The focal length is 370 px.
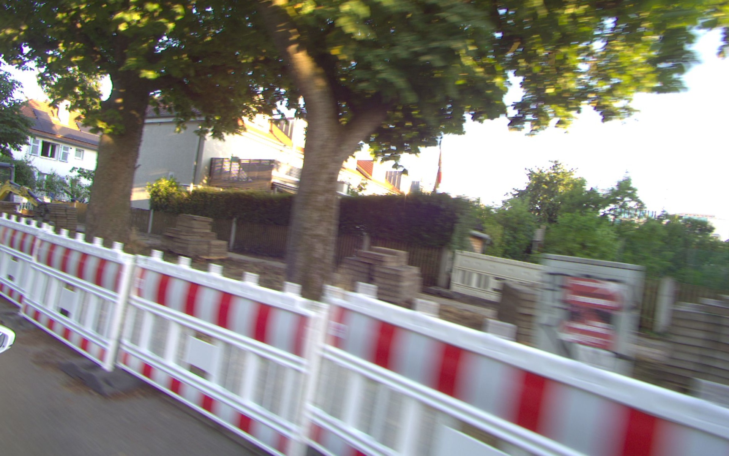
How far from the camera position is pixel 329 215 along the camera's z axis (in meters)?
5.38

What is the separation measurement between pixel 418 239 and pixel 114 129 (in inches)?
292

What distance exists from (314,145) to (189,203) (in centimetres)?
1142

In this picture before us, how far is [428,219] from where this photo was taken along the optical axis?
31.5 ft

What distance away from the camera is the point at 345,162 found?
5.68m

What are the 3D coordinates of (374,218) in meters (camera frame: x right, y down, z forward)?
(0.24, -0.53, 10.46)

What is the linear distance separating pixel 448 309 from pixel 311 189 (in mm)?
3088

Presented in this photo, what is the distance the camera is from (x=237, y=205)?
13.5 m

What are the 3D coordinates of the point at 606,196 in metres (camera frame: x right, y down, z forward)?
(10.86, -1.82, 16.93)

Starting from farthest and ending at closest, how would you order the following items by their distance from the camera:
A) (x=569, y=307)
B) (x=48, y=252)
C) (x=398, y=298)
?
(x=398, y=298) > (x=48, y=252) > (x=569, y=307)

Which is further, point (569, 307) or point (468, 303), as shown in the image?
point (468, 303)

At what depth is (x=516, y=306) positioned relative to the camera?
462cm

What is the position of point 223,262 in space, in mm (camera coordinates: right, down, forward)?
(-3256, 530, 8567)

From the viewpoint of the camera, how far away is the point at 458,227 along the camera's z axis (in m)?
9.18

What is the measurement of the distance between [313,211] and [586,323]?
3467 millimetres

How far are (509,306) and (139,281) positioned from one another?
582 cm

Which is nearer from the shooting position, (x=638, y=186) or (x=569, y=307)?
(x=569, y=307)

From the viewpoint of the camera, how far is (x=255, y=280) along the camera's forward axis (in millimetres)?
6795

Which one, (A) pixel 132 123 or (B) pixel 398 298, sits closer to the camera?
(B) pixel 398 298

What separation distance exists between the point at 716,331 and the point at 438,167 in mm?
10949

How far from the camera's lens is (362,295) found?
6.08 meters

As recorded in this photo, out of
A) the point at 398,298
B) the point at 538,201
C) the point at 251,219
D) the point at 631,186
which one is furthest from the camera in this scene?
the point at 538,201

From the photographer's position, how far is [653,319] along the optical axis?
23.7 ft
